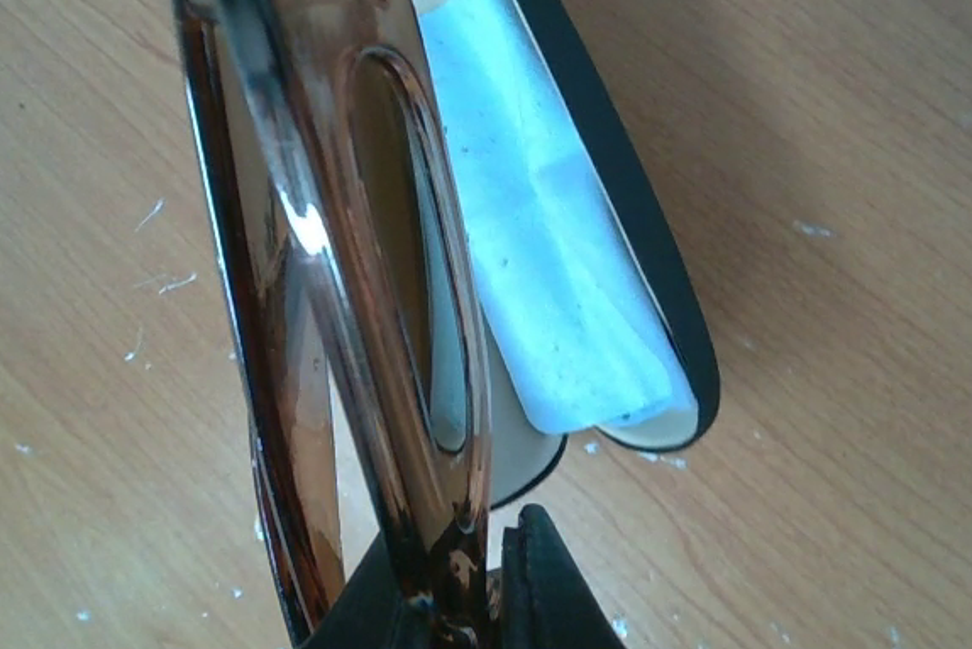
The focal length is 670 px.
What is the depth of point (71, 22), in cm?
26.7
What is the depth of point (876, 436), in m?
0.181
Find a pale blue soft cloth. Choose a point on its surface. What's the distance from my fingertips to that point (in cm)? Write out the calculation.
Where the fingertips would meet: pixel (467, 531), depth ≈ 9.6 cm
Pale blue soft cloth: pixel (568, 307), depth ≈ 19.6 cm
Forward = object depth - fingertip depth = 19.6 - 9.6 = 10.0 cm
Right of the fingertips ≈ 3.1 cm
Down from the fingertips ≈ -3.2 cm
Total distance = √(forward² + right² + down²) = √(10.0² + 3.1² + (-3.2)²) = 10.9 cm
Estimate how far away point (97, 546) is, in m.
0.292
